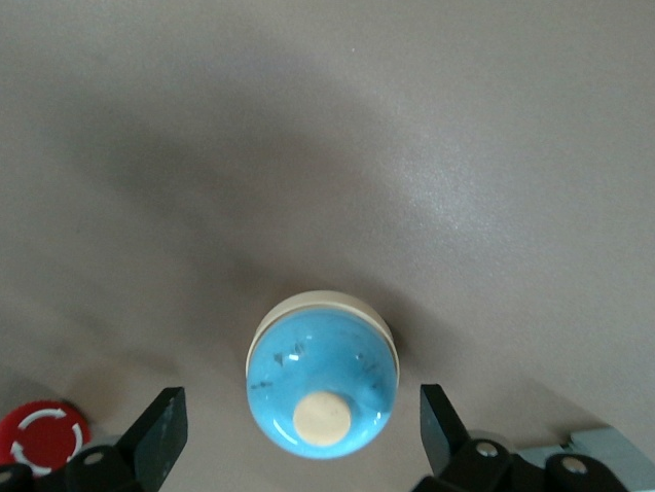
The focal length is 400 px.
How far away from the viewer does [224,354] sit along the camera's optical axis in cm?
17.0

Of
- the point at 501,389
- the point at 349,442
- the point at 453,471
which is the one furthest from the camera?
the point at 501,389

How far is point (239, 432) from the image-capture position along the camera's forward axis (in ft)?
0.583

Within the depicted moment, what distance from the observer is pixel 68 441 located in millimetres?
168

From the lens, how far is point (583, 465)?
3.66 inches

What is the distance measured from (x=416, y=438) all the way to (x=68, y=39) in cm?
21.4

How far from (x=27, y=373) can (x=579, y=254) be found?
239 mm

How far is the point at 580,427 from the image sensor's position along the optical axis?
174 millimetres

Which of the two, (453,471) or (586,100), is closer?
(453,471)

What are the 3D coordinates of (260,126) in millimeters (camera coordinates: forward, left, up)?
(151, 25, 45)

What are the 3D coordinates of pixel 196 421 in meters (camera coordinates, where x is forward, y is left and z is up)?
(0.177, 0.058, -0.079)

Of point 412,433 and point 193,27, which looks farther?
point 412,433

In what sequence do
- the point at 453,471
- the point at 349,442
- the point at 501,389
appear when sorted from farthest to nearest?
the point at 501,389 > the point at 349,442 > the point at 453,471

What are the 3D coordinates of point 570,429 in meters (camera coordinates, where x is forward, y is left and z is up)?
(0.174, -0.108, -0.082)

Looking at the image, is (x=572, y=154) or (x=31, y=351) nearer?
(x=572, y=154)

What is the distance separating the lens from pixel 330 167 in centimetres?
15.3

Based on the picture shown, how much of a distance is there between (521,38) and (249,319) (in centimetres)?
15.0

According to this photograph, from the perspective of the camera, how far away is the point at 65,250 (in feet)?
0.531

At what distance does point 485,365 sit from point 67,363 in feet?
0.595

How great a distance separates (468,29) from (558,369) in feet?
0.466

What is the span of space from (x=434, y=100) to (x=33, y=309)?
0.184m

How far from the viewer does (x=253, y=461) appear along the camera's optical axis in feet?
0.593

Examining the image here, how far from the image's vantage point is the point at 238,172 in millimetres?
155
